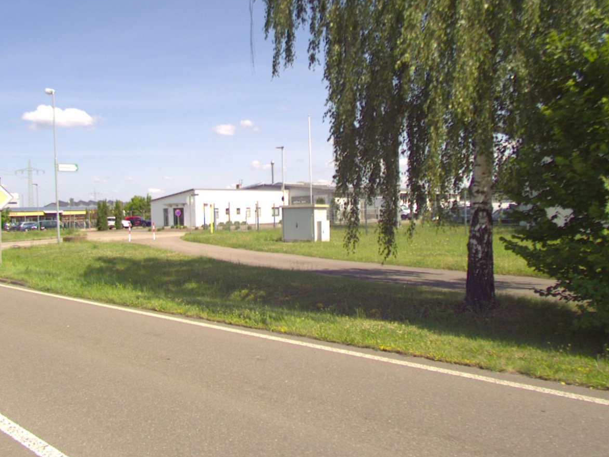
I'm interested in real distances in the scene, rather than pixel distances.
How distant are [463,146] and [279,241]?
16.9m

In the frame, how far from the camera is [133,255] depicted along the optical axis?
18.6m

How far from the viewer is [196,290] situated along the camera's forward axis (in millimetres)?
12439

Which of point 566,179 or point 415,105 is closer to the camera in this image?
point 566,179

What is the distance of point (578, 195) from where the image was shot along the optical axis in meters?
6.61

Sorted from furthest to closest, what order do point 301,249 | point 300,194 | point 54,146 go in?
point 300,194 > point 54,146 > point 301,249

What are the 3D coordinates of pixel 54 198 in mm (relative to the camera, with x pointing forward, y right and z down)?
(25736, -12936, -1514)

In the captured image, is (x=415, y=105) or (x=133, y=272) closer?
(x=415, y=105)

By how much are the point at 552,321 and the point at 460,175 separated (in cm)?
292

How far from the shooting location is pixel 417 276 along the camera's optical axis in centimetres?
1271

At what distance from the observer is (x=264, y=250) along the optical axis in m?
20.8

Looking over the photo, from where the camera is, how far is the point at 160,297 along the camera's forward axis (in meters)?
9.78

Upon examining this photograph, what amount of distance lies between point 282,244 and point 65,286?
506 inches

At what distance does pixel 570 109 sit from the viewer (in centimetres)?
652

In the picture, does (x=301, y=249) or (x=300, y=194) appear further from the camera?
(x=300, y=194)

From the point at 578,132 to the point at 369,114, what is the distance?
3.39 meters

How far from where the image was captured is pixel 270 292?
11.3 m

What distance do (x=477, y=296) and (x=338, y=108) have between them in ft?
12.3

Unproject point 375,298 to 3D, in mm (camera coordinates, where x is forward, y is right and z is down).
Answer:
(10001, 1317, 1288)

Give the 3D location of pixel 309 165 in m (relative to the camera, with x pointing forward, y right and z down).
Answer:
(41.50, 0.35, -4.84)

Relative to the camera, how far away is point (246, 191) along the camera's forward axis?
7050 centimetres

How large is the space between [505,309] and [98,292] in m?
7.71

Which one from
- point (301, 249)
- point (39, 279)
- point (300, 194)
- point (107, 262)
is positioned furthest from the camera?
point (300, 194)
